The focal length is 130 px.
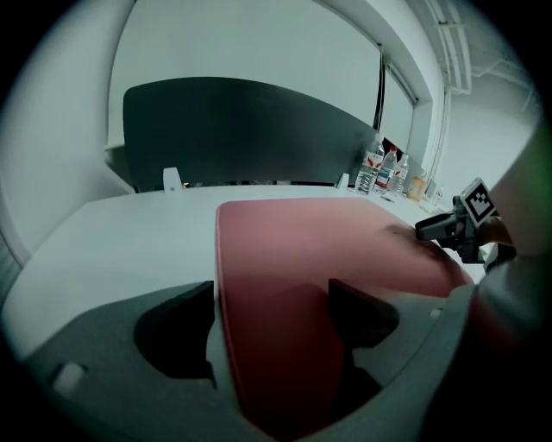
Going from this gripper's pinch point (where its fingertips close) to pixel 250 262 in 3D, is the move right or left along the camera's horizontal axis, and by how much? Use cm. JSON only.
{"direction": "left", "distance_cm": 3.4}

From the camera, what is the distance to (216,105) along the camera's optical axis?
20.9 centimetres

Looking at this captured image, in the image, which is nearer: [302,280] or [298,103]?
[302,280]

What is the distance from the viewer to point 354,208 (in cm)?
30.0

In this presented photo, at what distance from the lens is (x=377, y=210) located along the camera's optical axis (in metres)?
0.31

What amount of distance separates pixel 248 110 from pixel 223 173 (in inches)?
6.33

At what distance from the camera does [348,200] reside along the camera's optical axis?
34.5 cm

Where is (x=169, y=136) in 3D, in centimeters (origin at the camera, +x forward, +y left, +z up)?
(20.7, 22.7, 17.7)

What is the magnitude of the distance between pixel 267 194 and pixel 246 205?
82 millimetres

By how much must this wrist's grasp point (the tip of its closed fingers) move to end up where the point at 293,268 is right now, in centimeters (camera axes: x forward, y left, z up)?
(2.2, -1.2, 0.2)

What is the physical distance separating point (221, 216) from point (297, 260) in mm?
138

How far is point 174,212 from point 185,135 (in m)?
0.17

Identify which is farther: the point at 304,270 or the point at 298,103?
the point at 298,103

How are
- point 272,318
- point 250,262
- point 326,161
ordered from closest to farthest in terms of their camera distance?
1. point 272,318
2. point 250,262
3. point 326,161

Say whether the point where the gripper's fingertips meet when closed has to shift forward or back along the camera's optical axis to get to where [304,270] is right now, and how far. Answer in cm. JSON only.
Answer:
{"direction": "forward", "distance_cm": 2.0}

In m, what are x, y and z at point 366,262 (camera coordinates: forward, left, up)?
(0.144, -0.119, -0.057)

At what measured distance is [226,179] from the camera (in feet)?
1.02

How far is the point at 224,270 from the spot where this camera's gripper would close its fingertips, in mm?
59

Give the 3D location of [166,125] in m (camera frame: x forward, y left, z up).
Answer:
(0.192, 0.229, 0.198)

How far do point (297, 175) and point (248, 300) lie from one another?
1.161ft

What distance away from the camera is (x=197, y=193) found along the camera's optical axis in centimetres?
27.1

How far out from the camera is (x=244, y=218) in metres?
0.20

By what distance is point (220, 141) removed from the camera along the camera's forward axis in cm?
25.6

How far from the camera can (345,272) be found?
132 millimetres

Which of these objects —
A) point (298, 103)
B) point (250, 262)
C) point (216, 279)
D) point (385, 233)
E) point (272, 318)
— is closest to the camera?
point (272, 318)

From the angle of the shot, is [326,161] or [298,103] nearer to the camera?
[298,103]

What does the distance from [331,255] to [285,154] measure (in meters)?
0.28
